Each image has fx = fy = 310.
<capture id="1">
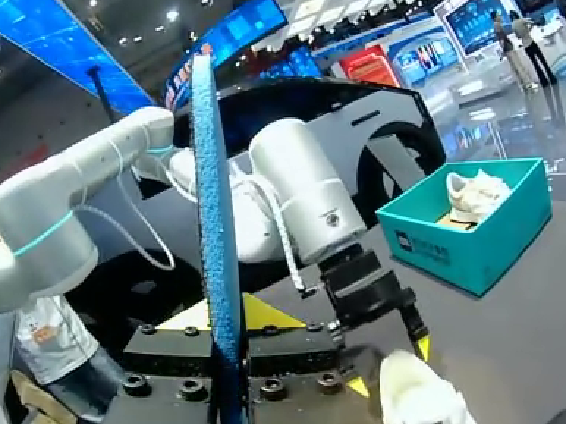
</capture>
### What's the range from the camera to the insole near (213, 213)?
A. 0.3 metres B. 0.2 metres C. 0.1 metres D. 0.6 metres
C

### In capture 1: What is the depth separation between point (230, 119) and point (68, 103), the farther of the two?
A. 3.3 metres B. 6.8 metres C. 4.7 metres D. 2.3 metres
D

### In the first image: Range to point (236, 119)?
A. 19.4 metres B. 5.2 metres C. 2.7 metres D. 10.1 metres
C

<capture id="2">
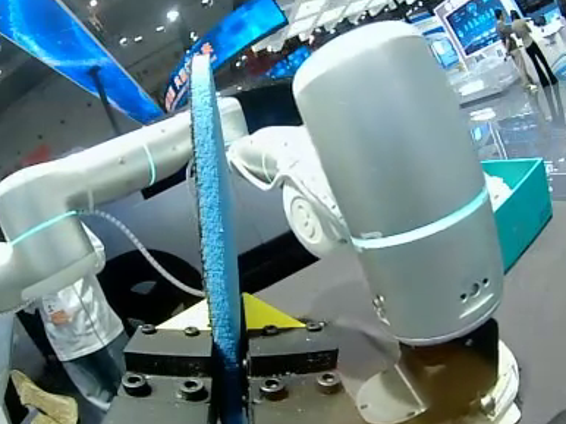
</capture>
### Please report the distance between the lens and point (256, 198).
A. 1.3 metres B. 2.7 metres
B

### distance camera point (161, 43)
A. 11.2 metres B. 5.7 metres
B

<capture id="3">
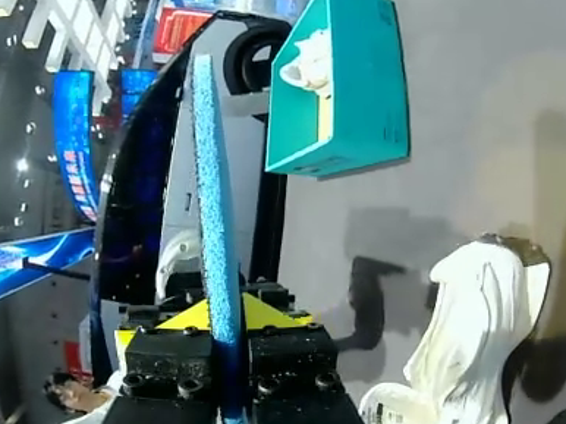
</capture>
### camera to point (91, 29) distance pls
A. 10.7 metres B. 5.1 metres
B

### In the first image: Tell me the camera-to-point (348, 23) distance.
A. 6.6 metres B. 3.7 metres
A

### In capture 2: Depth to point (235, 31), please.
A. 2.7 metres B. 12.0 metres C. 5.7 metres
C

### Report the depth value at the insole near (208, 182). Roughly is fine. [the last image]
0.1 metres.

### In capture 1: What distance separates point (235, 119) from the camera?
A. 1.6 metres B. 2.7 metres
B

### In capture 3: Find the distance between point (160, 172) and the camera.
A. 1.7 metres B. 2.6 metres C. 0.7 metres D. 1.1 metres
B

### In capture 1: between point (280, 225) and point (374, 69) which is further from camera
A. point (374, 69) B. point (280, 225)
A

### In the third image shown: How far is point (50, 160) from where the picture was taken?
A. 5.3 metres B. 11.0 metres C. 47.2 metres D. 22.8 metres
A

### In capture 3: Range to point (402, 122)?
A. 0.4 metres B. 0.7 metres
A

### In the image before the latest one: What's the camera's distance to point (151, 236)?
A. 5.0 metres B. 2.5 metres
B

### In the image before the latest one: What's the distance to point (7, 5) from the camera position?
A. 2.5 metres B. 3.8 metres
A

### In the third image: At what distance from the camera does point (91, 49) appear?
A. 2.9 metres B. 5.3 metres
B

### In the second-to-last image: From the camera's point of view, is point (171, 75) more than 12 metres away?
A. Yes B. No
B

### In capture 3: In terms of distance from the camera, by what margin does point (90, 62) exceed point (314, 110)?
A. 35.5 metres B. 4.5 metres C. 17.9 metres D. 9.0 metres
B

